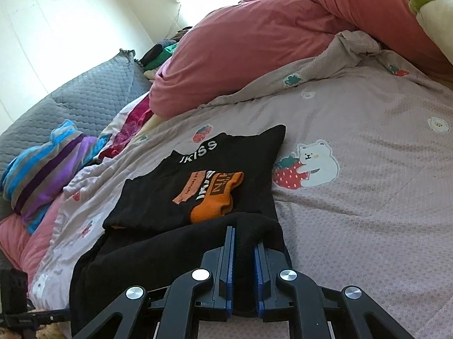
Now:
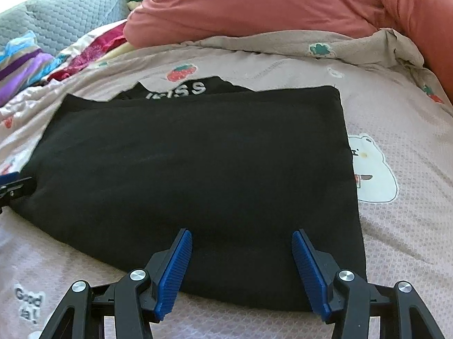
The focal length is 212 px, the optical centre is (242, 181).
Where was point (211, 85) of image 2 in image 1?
[220, 140]
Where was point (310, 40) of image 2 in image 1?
[282, 76]
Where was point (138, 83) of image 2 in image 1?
[173, 150]
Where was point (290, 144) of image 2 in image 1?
[257, 167]
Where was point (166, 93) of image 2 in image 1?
[193, 154]
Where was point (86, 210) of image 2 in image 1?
[156, 231]
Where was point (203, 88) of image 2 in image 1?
[215, 144]
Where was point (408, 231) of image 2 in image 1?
[342, 197]
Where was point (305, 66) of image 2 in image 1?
[284, 98]
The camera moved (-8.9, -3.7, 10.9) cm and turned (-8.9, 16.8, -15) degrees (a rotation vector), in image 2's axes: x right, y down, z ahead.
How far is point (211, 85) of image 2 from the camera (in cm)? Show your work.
Same point in image 1: (220, 140)
Lens distortion: too large to triangulate
Depth: about 26.6 cm
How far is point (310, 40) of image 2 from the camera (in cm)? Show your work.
Same point in image 1: (282, 76)
Lens distortion: too large to triangulate
Depth: about 31.4 cm
